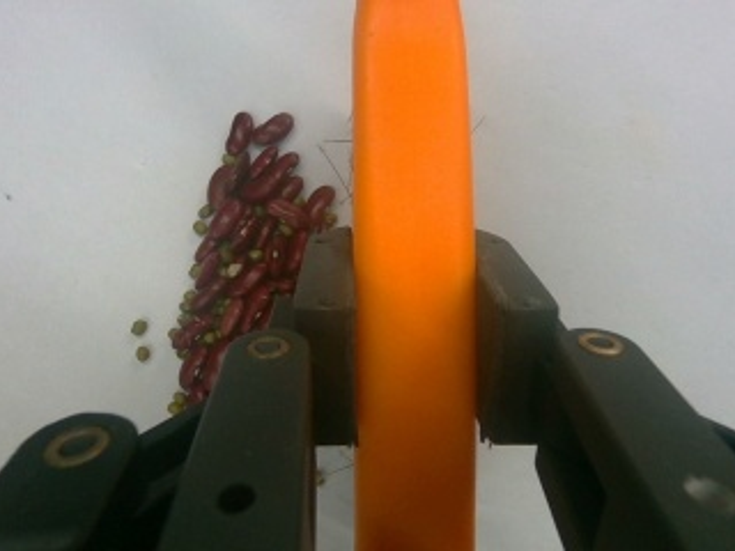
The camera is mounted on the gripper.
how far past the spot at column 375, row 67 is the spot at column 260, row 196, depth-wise approx. 96mm
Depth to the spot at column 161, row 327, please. approx. 168mm
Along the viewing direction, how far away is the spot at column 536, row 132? approx. 195mm
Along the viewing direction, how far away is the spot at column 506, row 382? approx. 78mm
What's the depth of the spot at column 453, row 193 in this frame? approx. 80mm
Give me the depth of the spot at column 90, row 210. approx. 173mm
